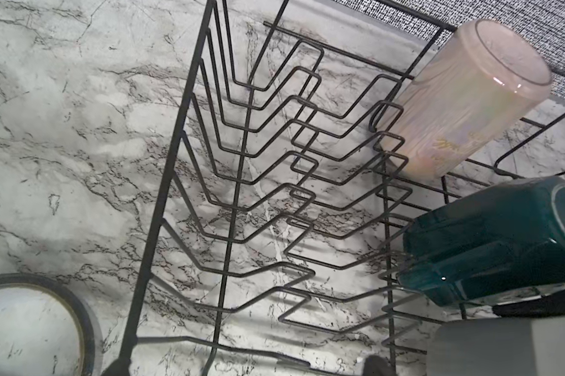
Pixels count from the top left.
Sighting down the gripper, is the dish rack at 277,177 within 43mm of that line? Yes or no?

No.

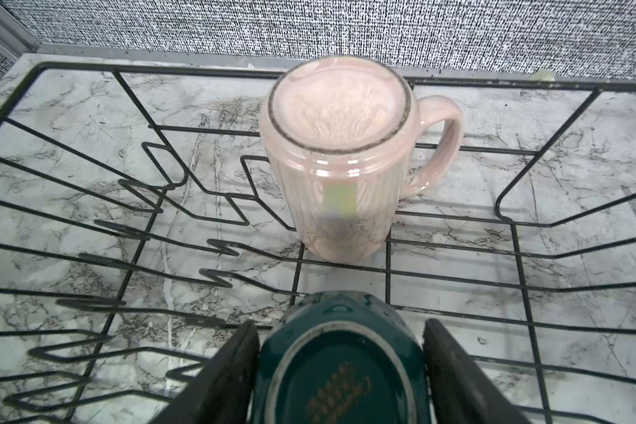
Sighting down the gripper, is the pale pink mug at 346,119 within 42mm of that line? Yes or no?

No.

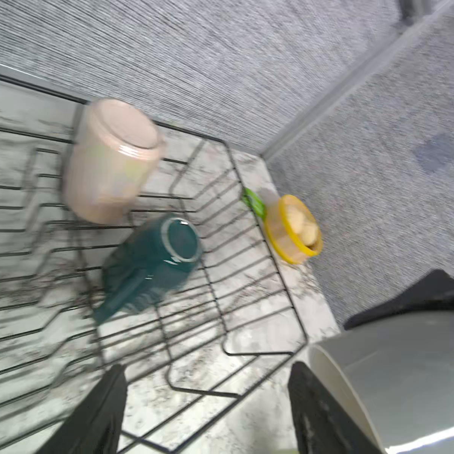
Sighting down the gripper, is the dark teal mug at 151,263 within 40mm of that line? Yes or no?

No.

